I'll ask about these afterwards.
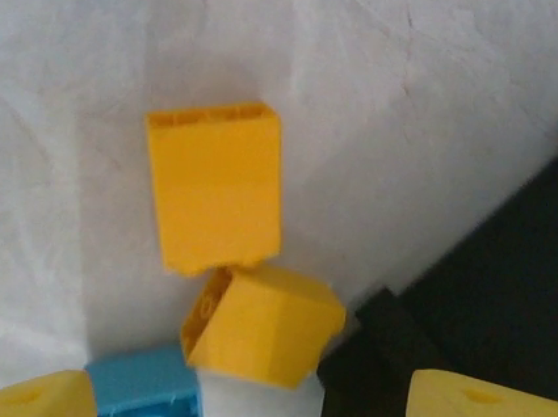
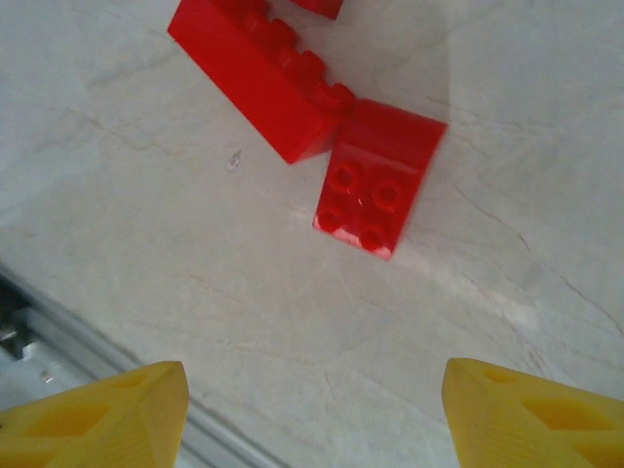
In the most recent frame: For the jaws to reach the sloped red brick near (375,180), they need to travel 2.1cm right, 3.3cm up and 5.2cm forward.
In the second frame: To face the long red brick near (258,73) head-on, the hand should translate 1.7cm left and 6.5cm up.
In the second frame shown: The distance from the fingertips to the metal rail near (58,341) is 29.5cm.
